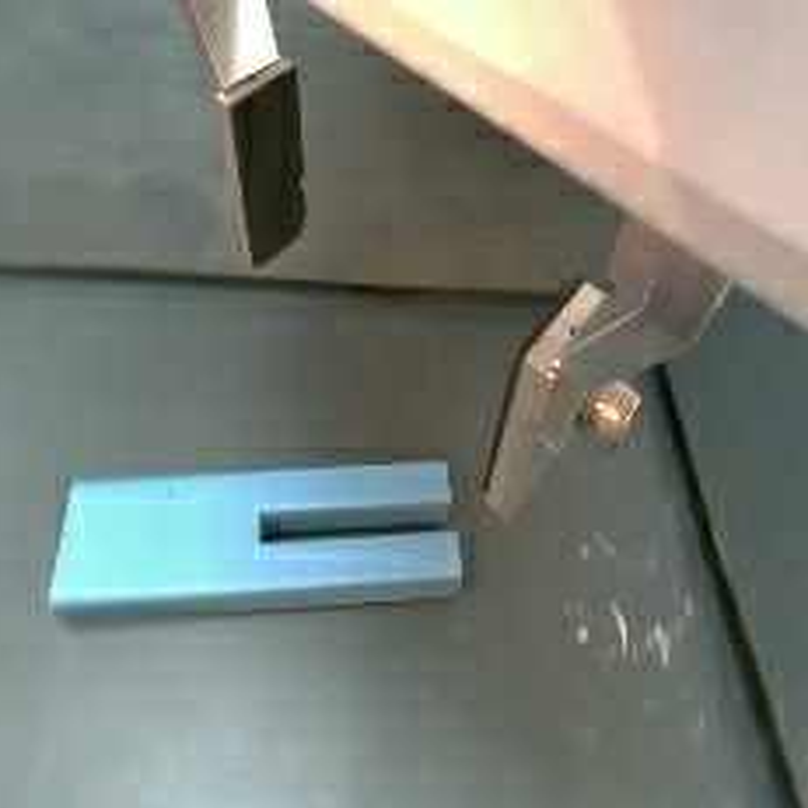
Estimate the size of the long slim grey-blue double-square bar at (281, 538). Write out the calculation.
Actual size ≈ 14.9 cm
Edge pixels: (61, 551), (446, 530)
Size in pixels = √((446 − 61)² + (551 − 530)²) = 386 px
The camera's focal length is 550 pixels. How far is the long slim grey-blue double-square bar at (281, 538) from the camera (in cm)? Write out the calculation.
Depth = focal length × actual size ÷ size in pixels = 550 × 14.9 ÷ 386 = 21.2 cm
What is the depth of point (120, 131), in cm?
26.9
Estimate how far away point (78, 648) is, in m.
0.201
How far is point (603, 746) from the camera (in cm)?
19.0
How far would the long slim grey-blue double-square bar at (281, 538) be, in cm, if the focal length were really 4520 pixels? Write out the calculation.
Depth = focal length × actual size ÷ size in pixels = 4520 × 14.9 ÷ 386 = 174.5 cm
